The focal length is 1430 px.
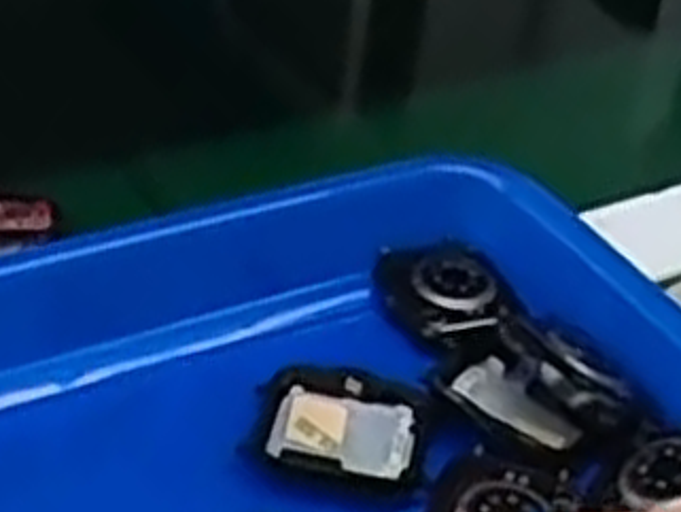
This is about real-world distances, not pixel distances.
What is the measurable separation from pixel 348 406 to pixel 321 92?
5.650 feet

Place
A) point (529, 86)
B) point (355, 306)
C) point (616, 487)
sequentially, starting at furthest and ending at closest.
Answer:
1. point (529, 86)
2. point (355, 306)
3. point (616, 487)

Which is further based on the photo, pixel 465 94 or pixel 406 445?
pixel 465 94

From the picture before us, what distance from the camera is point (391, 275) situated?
43.2cm

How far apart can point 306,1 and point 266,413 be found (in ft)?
5.563

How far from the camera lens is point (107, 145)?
2.201 m

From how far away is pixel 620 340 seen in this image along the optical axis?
41.2 cm

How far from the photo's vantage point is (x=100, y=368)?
0.407m

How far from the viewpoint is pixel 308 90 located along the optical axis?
209.3 centimetres

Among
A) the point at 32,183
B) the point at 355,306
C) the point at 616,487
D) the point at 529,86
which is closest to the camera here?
the point at 616,487

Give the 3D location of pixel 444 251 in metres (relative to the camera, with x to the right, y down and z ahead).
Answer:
(0.032, -0.002, 0.446)

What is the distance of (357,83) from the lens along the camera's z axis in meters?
2.041

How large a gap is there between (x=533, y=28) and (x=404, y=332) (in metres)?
1.356

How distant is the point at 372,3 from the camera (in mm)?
1854

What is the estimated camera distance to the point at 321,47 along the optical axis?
2.056 meters

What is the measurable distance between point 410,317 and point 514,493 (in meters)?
0.076

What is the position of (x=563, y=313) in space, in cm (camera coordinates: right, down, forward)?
(6.4, 1.6, 42.4)

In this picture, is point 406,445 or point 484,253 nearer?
point 406,445

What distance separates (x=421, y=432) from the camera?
37.9 centimetres

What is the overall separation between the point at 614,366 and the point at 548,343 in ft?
0.072

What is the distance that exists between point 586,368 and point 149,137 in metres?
1.863

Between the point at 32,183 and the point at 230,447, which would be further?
the point at 32,183

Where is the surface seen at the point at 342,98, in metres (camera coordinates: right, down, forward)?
(0.003, -0.229, 2.084)
